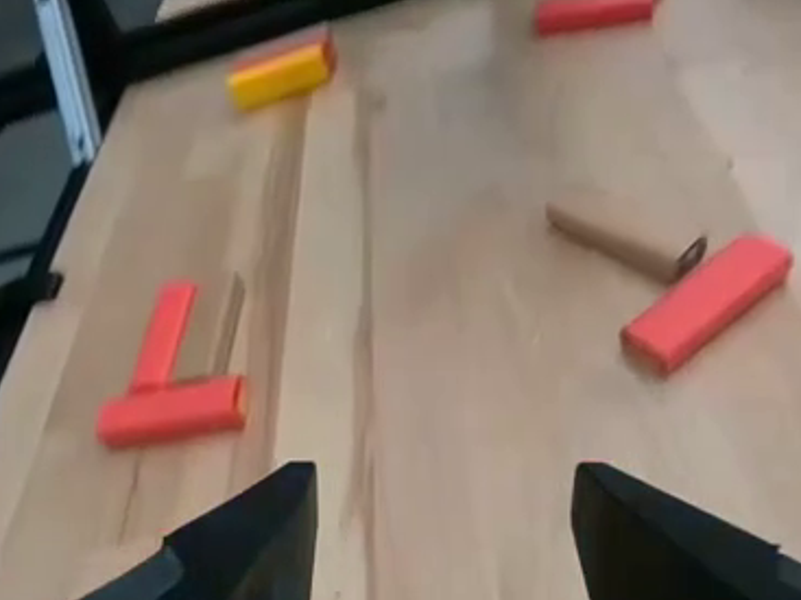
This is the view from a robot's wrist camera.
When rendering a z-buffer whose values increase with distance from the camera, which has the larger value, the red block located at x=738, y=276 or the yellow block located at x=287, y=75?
the yellow block
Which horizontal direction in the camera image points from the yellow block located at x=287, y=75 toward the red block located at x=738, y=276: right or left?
right
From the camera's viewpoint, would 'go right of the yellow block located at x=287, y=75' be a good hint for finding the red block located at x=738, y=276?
yes
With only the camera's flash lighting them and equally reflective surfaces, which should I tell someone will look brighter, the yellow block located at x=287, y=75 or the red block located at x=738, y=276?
the red block
